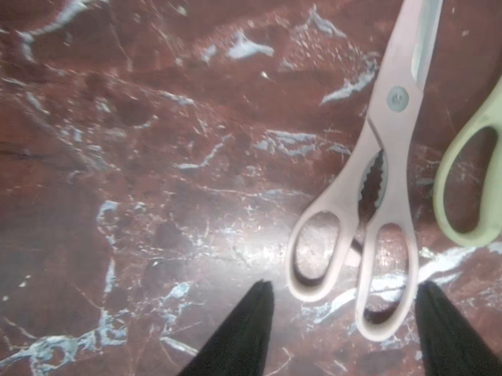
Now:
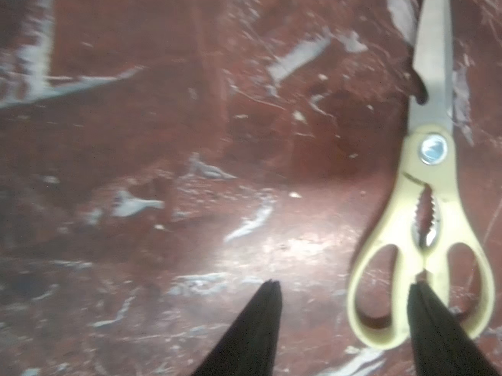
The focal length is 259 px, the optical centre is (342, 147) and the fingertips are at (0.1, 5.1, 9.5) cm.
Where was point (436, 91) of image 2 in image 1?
out of view
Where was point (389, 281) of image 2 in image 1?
[481, 176]
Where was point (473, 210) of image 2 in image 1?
out of view
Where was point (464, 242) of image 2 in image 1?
out of view
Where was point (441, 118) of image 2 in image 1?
out of view
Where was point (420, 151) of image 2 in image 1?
out of view
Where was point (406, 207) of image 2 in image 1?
out of view
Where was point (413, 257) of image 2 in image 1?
out of view
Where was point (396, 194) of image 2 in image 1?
out of view
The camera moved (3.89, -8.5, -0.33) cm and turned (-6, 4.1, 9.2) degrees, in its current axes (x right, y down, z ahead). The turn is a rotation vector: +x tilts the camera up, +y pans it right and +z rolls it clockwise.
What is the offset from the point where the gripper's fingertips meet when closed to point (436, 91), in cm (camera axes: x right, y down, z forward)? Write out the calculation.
Same point in image 1: out of view, so can't triangulate
Depth by eye ~ 12.8 cm
Right of the camera ~ 4.6 cm
Down from the camera ~ -2.6 cm
Offset = (right, down, depth) - fingertips = (4.6, -2.6, 12.8) - (0.1, 5.1, 9.5) = (4.5, -7.7, 3.3) cm
Between the fingers? no
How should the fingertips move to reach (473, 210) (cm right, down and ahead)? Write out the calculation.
Same point in image 1: out of view, so can't triangulate
Depth by eye ~ 14.9 cm
Right of the camera ~ 7.5 cm
Down from the camera ~ 3.4 cm
Offset = (right, down, depth) - fingertips = (7.5, 3.4, 14.9) - (0.1, 5.1, 9.5) = (7.4, -1.7, 5.4) cm
Between the fingers? no
